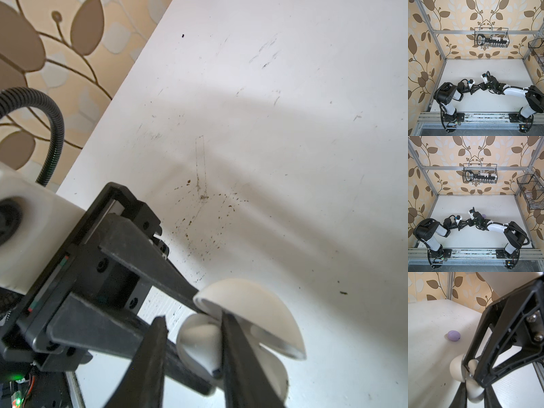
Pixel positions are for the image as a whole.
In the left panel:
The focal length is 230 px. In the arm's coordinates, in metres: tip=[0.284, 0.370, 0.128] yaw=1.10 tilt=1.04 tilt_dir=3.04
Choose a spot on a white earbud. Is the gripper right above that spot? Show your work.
White earbud: at (198, 344)
Going straight down, the gripper lands at: (270, 323)
Error right in the image ≈ 0.005 m, ignoring height (the point only appears left of the landing spot because of the viewpoint)
Error up in the image ≈ -0.005 m
Image right, in the arm's axes = (cos(yaw), sin(yaw)) = (cos(1.10), sin(1.10)) = (0.454, 0.891)
Image up, in the arm's axes = (-sin(yaw), cos(yaw)) = (-0.891, 0.454)
Move = error right × image right + error up × image up = 0.005 × (0.454, 0.891) + (-0.005) × (-0.891, 0.454) = (0.007, 0.002) m
Goal = tip + move = (0.284, 0.370) + (0.007, 0.002) = (0.291, 0.372) m
Distance to move = √(0.007² + 0.002²) = 0.007 m
Lined up (within 0.02 m)? 0.007 < 0.02, so yes
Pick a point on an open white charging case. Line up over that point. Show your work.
Open white charging case: at (254, 316)
Going straight down, the gripper lands at: (270, 323)
Error right in the image ≈ 0.025 m, ignoring height (the point only appears left of the landing spot because of the viewpoint)
Error up in the image ≈ 0.004 m
Image right, in the arm's axes = (cos(yaw), sin(yaw)) = (cos(1.10), sin(1.10)) = (0.454, 0.891)
Image up, in the arm's axes = (-sin(yaw), cos(yaw)) = (-0.891, 0.454)
Move = error right × image right + error up × image up = 0.025 × (0.454, 0.891) + 0.004 × (-0.891, 0.454) = (0.008, 0.024) m
Goal = tip + move = (0.284, 0.370) + (0.008, 0.024) = (0.292, 0.394) m
Distance to move = √(0.008² + 0.024²) = 0.025 m
Lined up already (within 0.02 m)? 0.025 ≥ 0.02, so no
